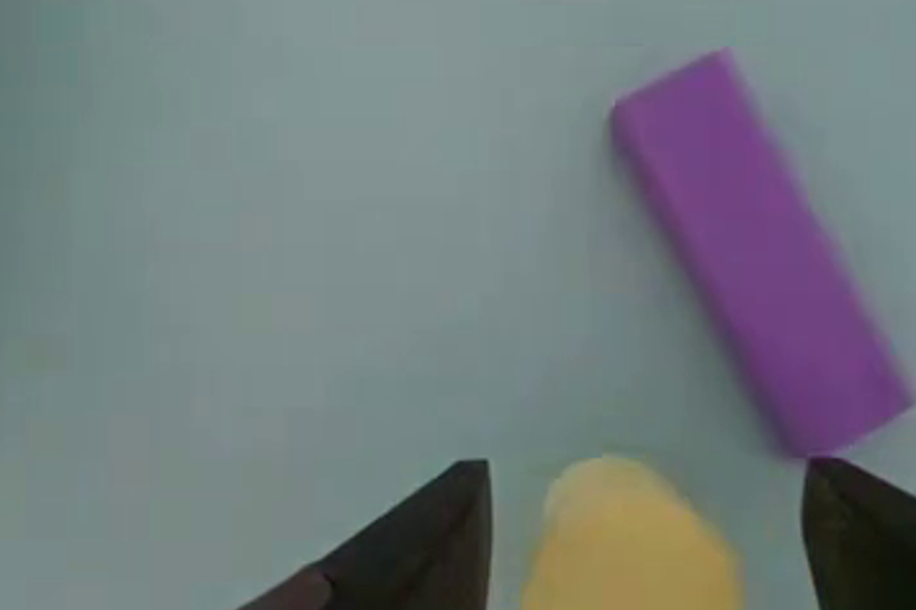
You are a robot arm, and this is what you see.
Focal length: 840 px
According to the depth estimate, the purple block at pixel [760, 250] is 15.0 cm from the camera.
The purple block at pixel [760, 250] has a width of 2.5 cm.
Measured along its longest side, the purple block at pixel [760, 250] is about 7.4 cm.
